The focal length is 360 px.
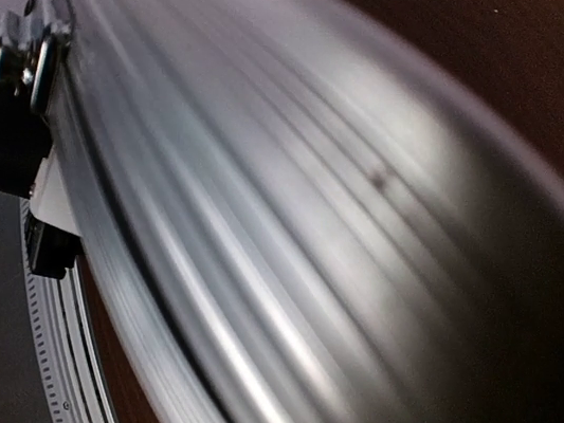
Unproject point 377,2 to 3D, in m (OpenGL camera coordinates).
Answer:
(0.086, 0.184, -0.273)

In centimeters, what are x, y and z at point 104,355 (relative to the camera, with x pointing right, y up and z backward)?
(-18.1, -14.9, -31.7)

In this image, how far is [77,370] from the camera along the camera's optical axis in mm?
328

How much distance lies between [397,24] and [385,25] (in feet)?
0.033

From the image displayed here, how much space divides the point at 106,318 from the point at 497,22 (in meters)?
0.451

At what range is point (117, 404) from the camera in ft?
0.980

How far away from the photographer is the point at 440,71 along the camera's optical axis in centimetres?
24.1

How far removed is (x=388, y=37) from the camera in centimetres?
26.4

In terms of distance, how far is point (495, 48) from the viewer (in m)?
0.225

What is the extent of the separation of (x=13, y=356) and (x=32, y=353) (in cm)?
6.8

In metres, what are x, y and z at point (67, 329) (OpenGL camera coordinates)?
(-0.247, -0.137, -0.348)

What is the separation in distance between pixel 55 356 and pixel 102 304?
0.117 metres

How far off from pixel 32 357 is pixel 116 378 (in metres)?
0.179

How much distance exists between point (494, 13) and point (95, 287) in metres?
0.458

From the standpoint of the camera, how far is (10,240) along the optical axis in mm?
439

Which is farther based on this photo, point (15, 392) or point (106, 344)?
point (15, 392)

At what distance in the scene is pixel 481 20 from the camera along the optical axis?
233mm

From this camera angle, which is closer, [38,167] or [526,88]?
[38,167]

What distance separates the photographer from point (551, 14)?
0.680 feet

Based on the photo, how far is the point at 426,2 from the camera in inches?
10.02

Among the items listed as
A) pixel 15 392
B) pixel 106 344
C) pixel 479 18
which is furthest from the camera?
pixel 15 392

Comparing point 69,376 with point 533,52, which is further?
point 69,376

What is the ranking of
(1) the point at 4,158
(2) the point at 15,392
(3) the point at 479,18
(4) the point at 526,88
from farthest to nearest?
1. (2) the point at 15,392
2. (3) the point at 479,18
3. (4) the point at 526,88
4. (1) the point at 4,158
